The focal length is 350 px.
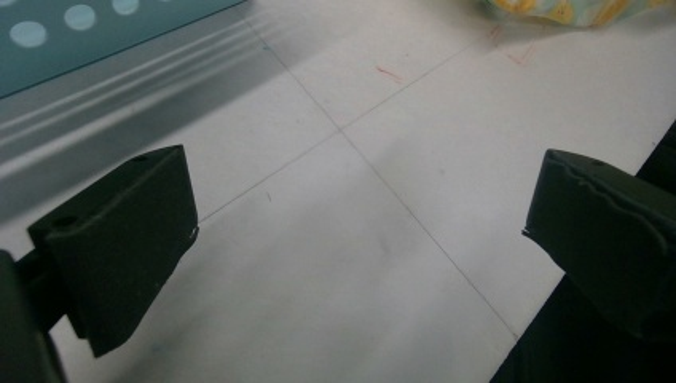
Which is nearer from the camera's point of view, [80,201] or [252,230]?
[80,201]

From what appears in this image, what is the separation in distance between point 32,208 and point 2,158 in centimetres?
2.0

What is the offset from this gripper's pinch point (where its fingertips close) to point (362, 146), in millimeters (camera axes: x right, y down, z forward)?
(6, -15, 40)

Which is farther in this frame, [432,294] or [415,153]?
[415,153]

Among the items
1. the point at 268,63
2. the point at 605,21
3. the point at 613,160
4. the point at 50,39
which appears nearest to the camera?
the point at 50,39

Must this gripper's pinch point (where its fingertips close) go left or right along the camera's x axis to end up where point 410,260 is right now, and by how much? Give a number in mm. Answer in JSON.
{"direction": "right", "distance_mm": 24}

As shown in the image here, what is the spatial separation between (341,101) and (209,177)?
66mm

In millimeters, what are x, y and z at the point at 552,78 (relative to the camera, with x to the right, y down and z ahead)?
(123, -64, 196)

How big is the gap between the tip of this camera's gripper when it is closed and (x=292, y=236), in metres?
0.04

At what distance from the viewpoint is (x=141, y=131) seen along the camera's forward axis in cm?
12.6

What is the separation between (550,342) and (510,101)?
0.12 meters

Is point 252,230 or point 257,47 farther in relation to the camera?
point 257,47

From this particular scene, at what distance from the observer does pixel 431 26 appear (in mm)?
186

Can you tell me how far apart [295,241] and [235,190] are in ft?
0.10

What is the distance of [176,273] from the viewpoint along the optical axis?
0.11m

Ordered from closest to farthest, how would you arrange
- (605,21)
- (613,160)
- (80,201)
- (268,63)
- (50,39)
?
(80,201) → (50,39) → (268,63) → (613,160) → (605,21)

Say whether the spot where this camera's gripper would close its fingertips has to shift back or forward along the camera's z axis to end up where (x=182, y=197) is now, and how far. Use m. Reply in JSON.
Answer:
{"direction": "back", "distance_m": 0.028}

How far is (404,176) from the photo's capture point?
0.15 metres

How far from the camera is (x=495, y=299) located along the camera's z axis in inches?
5.43

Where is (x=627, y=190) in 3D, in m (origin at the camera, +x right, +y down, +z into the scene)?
(0.055, 0.000, 0.065)

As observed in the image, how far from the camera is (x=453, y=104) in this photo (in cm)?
17.0

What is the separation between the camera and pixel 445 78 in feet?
0.57

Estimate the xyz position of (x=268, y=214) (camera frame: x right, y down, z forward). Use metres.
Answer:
(-0.026, 0.008, 0.127)

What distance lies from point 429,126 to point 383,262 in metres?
0.07

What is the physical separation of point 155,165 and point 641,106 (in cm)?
26.5

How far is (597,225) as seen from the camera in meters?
0.07

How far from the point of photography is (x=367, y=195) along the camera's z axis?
0.460 feet
